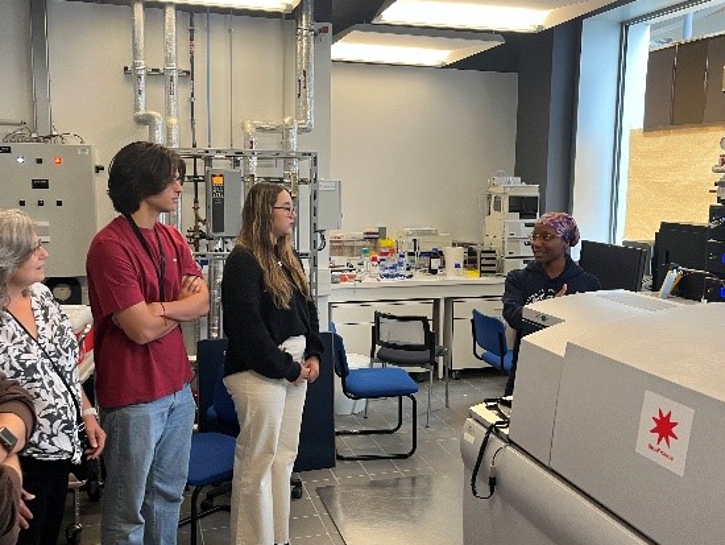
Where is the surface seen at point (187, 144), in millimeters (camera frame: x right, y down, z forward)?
(-1232, -902, 4536)

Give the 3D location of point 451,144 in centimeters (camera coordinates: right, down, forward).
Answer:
(83, -119, 601)

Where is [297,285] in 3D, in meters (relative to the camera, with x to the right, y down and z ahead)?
(-0.25, 0.05, 2.48)

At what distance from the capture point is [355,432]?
4.13m

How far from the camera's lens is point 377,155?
5.83 meters

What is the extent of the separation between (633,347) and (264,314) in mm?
1402

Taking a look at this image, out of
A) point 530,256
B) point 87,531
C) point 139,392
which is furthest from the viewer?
point 530,256

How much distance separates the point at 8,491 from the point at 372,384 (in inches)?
106

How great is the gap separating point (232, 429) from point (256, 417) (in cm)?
71

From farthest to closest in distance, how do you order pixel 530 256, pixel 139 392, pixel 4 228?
pixel 530 256, pixel 139 392, pixel 4 228

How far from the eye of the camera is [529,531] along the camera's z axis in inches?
60.2

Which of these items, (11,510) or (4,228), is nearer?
(11,510)

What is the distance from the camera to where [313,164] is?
155 inches

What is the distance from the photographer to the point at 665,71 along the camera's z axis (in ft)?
15.8

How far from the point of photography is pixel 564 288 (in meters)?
2.92

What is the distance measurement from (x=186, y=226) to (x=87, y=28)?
1467 millimetres

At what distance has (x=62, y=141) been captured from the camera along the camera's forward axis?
4.30 m

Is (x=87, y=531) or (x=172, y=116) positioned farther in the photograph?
(x=172, y=116)

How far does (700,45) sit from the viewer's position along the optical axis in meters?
4.48

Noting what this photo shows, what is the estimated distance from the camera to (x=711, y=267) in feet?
10.5

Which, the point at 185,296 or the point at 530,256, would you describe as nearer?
the point at 185,296

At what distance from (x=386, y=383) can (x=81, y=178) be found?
2.29 m

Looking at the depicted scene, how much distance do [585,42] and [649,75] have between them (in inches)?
24.0
